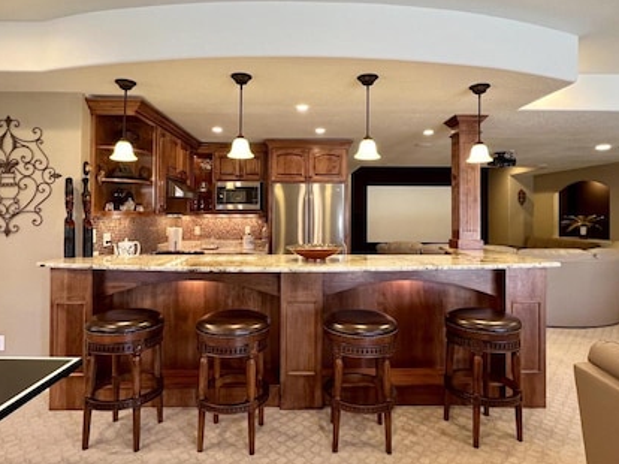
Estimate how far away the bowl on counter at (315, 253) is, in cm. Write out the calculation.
Opposite edges: (288, 251), (341, 252)
Real size ≈ 36.7 cm
Apparent size = √((341 − 288)² + (252 − 251)²) = 53 px
Focal length ≈ 420 px
Depth = focal length × real size / apparent size = 420 × 36.7 / 53 = 290.8 cm
